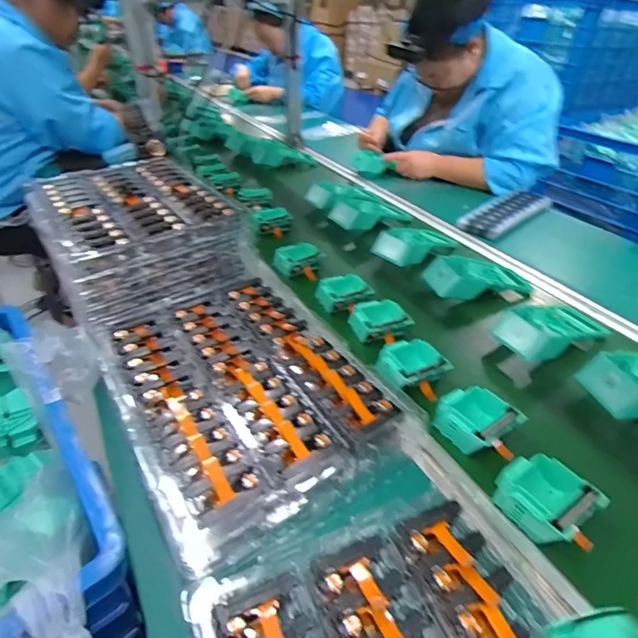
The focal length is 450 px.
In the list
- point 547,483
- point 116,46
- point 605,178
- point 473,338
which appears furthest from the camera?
point 116,46

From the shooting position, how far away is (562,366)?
66.2cm

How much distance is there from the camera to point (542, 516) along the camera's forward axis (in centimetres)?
42.5

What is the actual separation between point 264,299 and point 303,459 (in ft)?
0.943

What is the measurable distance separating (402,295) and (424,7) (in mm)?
764

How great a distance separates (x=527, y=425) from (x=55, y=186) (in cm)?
85.2

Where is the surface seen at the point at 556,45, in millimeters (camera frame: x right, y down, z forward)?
(963, -1110, 1813)

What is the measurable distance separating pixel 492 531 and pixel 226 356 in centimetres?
34.6

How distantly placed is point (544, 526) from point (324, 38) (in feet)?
7.514

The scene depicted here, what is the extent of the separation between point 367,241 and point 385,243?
0.377 ft

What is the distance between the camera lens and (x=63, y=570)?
34.2 cm

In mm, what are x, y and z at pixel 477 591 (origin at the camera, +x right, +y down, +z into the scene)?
(129, 221, 363)

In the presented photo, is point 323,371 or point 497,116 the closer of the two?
point 323,371

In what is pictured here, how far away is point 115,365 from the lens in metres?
0.558

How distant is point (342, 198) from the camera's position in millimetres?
1017

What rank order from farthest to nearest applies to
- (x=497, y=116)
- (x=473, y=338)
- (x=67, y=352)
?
1. (x=497, y=116)
2. (x=473, y=338)
3. (x=67, y=352)

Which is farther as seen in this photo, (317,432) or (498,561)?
(317,432)

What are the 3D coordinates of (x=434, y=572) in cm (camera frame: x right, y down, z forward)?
(9.8, 21.4, 37.8)

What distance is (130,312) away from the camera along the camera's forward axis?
2.105 ft

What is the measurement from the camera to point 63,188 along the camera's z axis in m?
0.794

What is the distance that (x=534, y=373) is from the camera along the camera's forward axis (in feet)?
2.173

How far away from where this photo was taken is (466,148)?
48.96 inches

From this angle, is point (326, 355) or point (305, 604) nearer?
point (305, 604)
